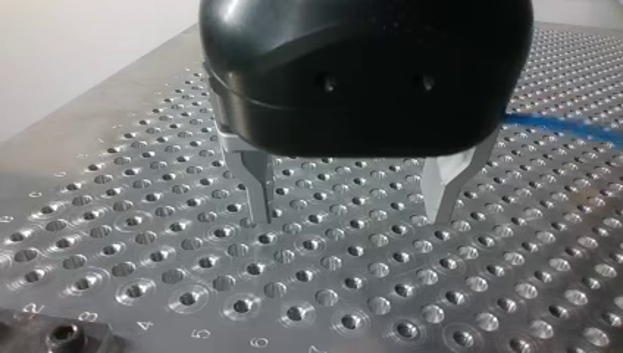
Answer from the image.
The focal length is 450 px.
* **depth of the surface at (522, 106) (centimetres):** 36.9
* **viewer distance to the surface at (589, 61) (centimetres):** 50.8
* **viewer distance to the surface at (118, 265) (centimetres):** 17.8
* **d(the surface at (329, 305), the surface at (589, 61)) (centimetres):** 49.4
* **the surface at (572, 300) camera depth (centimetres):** 18.1
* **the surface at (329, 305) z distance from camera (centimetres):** 16.9
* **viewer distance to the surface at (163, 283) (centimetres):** 17.2
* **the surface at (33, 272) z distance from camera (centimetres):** 17.1
